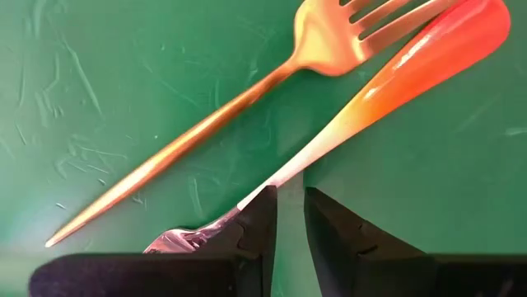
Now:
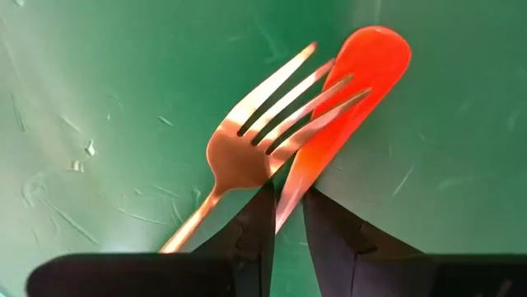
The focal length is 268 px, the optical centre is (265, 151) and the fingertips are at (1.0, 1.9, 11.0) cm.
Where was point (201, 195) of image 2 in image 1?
[257, 73]
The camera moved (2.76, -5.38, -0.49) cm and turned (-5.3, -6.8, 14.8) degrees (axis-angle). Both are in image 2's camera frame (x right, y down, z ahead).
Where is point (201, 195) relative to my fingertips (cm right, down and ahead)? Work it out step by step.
Same point in image 1: (257, 73)
Lens distortion: small
Corrected for the turn = (257, 73) rotated by (5.3, 6.8, -14.8) degrees = (265, 46)
Parallax in y = 46 − 195 = -149 px
Pixels from centre = 46 − 151 = -105 px
Depth = (focal length × move down − pixels from centre × move ahead) ÷ parallax = (268 × (-5.38) − (-105) × (-0.49)) ÷ (-149) = (-1441.84 − 51.45) ÷ (-149) = -1493.29 ÷ (-149) = 10.0 cm
Right of the camera = (x − centre x) × depth ÷ focal length = (201 − 265) × 10.0 ÷ 268 = -2.4 cm
Down from the camera = (y − centre y) × depth ÷ focal length = (195 − 151) × 10.0 ÷ 268 = 1.6 cm
From the fingertips = (right, down, depth) − fingertips = (-2.4, 1.6, 10.0) − (1.0, 1.9, 11.0) = (-3.4, -0.3, -1.0) cm
Between the fingers? maybe
